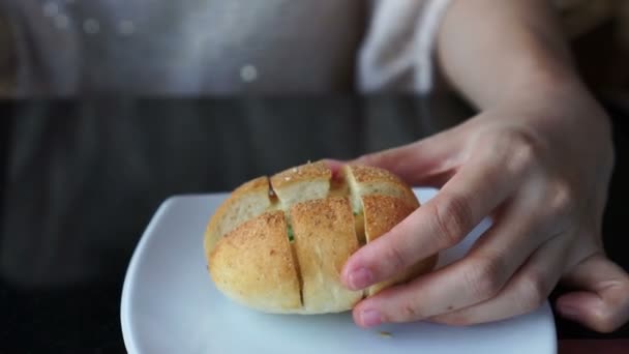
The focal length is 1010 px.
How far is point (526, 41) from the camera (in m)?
0.598
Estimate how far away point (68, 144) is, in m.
0.616
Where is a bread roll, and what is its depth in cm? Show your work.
Pixel: (303, 236)
Endpoints: (208, 267), (417, 201)
Size in pixels = √((417 − 208)² + (267 − 201)²) = 219 px
Physical size ≈ 9.2 cm
Distance = focal length × physical size ÷ size in pixels = 1010 × 9.2 ÷ 219 = 42.4 cm
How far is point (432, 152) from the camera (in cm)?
49.5
